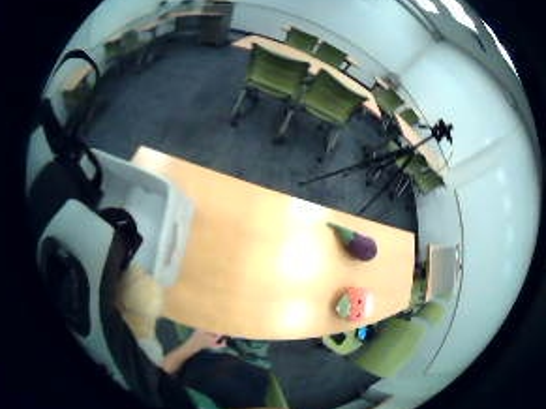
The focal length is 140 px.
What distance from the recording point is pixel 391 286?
1.505 ft

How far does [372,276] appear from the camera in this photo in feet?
1.482

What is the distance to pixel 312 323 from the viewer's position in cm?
35.4

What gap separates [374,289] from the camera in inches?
17.16

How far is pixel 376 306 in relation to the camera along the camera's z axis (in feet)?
1.362

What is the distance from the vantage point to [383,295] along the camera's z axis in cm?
43.8

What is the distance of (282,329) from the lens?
1.089ft

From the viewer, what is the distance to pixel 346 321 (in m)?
0.353
